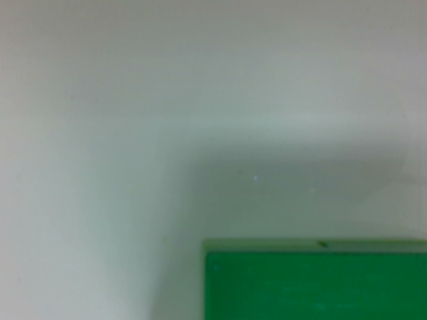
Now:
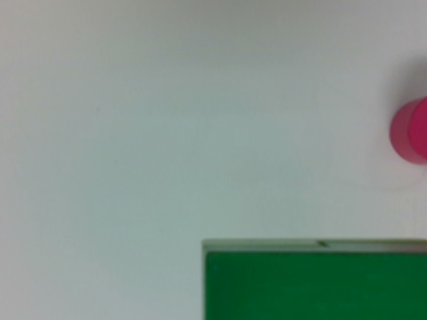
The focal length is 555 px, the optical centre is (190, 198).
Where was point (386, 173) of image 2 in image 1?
out of view
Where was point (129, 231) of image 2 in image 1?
[118, 246]
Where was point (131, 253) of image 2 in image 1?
[121, 290]
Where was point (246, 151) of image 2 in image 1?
[353, 85]
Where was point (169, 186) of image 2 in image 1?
[199, 155]
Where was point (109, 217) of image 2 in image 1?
[77, 217]
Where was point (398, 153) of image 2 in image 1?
out of view
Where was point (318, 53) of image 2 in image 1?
out of view
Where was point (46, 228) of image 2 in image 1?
out of view
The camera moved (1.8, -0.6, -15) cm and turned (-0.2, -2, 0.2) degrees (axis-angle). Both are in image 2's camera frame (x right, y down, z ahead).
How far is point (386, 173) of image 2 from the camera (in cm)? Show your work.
Same point in image 1: out of view, so can't triangulate
Depth ~ 29.7 cm
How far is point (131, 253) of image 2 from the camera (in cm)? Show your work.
Same point in image 1: (121, 290)
Lens distortion: small
Without the rotation = (121, 290) rotated by (0.2, 2, -0.2) degrees = (141, 288)
Parallax in y = 288 - 253 = 35 px
Pixels from centre = 288 - 198 = 90 px
Depth = (focal length * move down - pixels from centre * move ahead) / parallax = (555 * (-0.6) - 90 * (-15)) / 35 = (-333 - (-1350)) / 35 = 1017 / 35 = 29.1 cm
